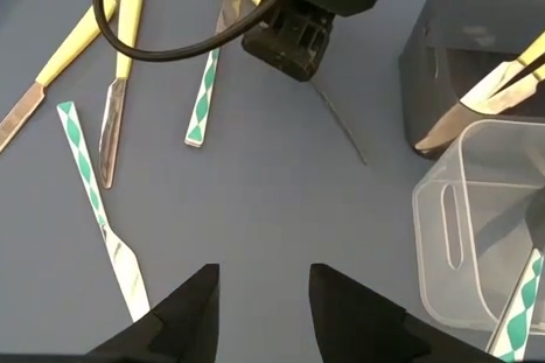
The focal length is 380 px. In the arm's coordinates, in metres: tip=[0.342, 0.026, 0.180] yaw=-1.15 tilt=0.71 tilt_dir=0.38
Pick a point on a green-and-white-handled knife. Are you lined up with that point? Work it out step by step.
Green-and-white-handled knife: pixel (91, 192)
Where the gripper would land if it went straight down: (234, 323)
Offset right in the image ~ -0.117 m
Offset up in the image ~ 0.103 m
Image right, in the arm's axes = (cos(yaw), sin(yaw)) = (cos(-1.15), sin(-1.15)) = (0.408, -0.913)
Image up, in the arm's axes = (-sin(yaw), cos(yaw)) = (0.913, 0.408)
Move = offset right * image right + offset up * image up = -0.117 * (0.408, -0.913) + 0.103 * (0.913, 0.408) = (0.046, 0.149) m
Target = tip + move = (0.342, 0.026) + (0.046, 0.149) = (0.388, 0.175) m
Distance to move = sqrt(0.046**2 + 0.149**2) = 0.156 m
Lined up (within 0.02 m)? 0.156 >= 0.02, so no
